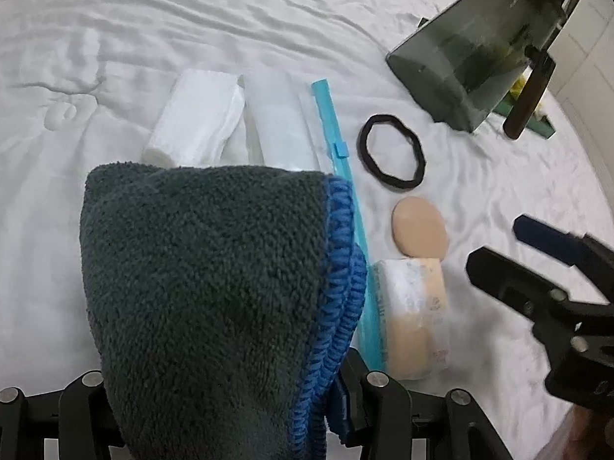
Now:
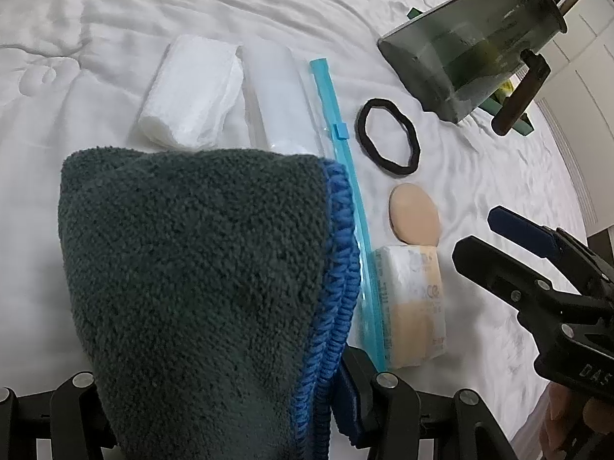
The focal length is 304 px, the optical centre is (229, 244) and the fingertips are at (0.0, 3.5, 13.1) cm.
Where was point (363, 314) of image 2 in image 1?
[359, 327]
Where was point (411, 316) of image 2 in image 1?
[408, 328]
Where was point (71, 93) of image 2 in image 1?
[88, 129]
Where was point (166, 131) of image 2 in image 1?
[168, 160]
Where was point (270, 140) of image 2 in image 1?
[267, 163]
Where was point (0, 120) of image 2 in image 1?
[27, 153]
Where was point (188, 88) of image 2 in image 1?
[189, 120]
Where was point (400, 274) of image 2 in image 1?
[396, 287]
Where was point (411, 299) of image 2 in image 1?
[408, 311]
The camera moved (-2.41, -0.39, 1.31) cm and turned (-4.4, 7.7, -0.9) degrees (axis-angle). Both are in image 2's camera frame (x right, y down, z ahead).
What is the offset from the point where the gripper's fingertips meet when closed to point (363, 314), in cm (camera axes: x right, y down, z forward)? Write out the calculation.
In image 1: (359, 327)
Lens distortion: large, but it mostly cancels out here
Corrected for the turn = (359, 327) rotated by (4.4, -7.7, 0.9) degrees = (310, 301)
Disparity in x = 310 - 363 = -53 px
Pixels from centre = 310 - 229 = 81 px
Depth = (focal length * move right - pixels from centre * move ahead) / disparity = (304 * (-2.41) - 81 * 1.31) / (-53) = (-732.64 - 106.11) / (-53) = -838.75 / (-53) = 15.8 cm
Right of the camera ≈ 7.6 cm
Down from the camera ≈ 4.0 cm
From the fingertips = (right, down, depth) - fingertips = (7.6, 4.0, 15.8) - (0.0, 3.5, 13.1) = (7.6, 0.5, 2.7) cm
Between the fingers? no
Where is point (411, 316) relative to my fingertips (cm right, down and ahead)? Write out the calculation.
In image 1: (408, 328)
Lens distortion: large, but it mostly cancels out here
Corrected for the turn = (408, 328) rotated by (4.4, -7.7, 0.9) degrees = (353, 301)
Disparity in x = 353 - 411 = -58 px
Pixels from centre = 353 - 229 = 124 px
Depth = (focal length * move right - pixels from centre * move ahead) / disparity = (304 * (-2.41) - 124 * 1.31) / (-58) = (-732.64 - 162.44) / (-58) = -895.08 / (-58) = 15.4 cm
Right of the camera ≈ 10.8 cm
Down from the camera ≈ 4.3 cm
From the fingertips = (right, down, depth) - fingertips = (10.8, 4.3, 15.4) - (0.0, 3.5, 13.1) = (10.8, 0.8, 2.3) cm
Between the fingers? no
